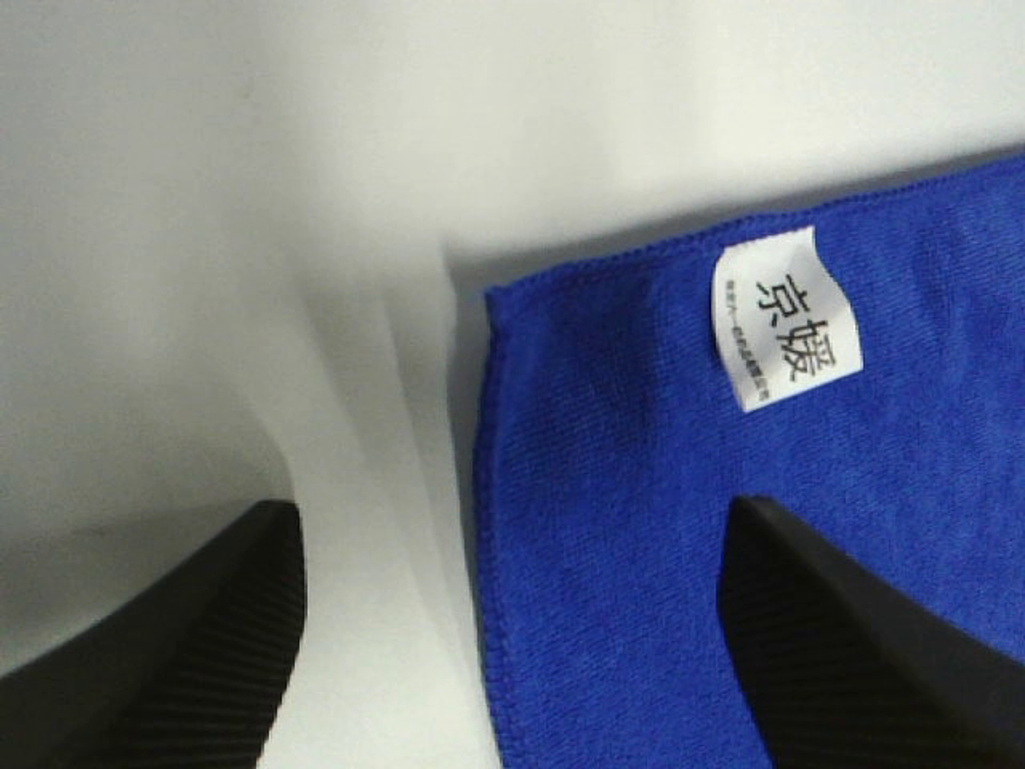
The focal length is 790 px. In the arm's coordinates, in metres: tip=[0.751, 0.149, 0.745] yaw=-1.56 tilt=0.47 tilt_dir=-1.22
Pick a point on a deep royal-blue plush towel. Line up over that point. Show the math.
Deep royal-blue plush towel: pixel (617, 444)
Spot straight below the gripper: (462, 512)
Offset right in the image ~ 0.031 m
Offset up in the image ~ 0.008 m
Image right, in the arm's axes = (cos(yaw), sin(yaw)) = (cos(-1.56), sin(-1.56)) = (0.011, -1.000)
Image up, in the arm's axes = (-sin(yaw), cos(yaw)) = (1.000, 0.011)
Move = offset right * image right + offset up * image up = 0.031 * (0.011, -1.000) + 0.008 * (1.000, 0.011) = (0.008, -0.031) m
New position = tip + move = (0.751, 0.149) + (0.008, -0.031) = (0.759, 0.118) m
Distance to move = sqrt(0.008**2 + (-0.031)**2) = 0.032 m
Lined up before moving (within 0.02 m)? 0.032 >= 0.02, so no
